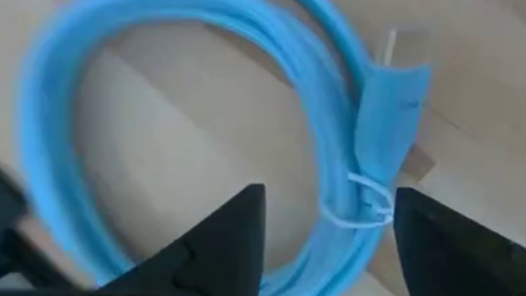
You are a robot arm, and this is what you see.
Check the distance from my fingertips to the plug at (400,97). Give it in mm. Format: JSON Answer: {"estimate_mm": 31}
